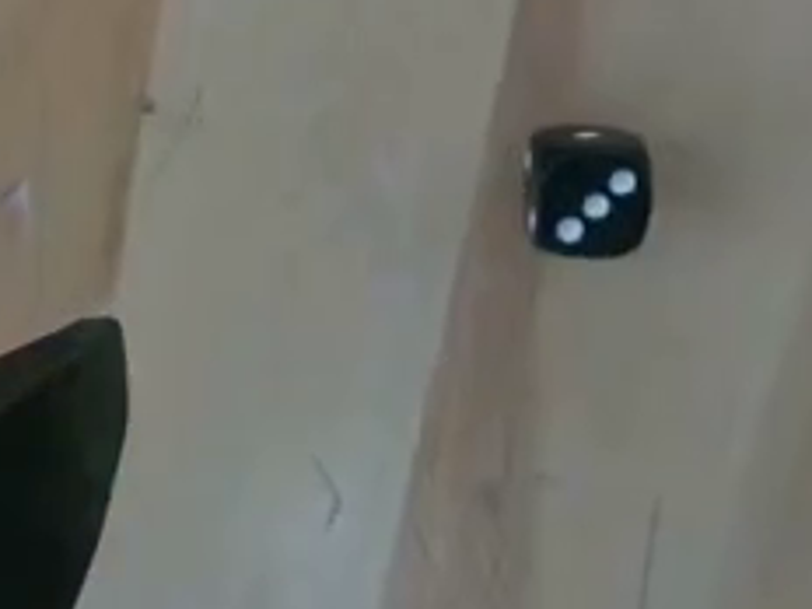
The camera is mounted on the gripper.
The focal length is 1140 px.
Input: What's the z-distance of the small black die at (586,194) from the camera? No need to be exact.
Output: About 14 centimeters from the camera.
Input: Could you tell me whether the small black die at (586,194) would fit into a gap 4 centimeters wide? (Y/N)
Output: Y
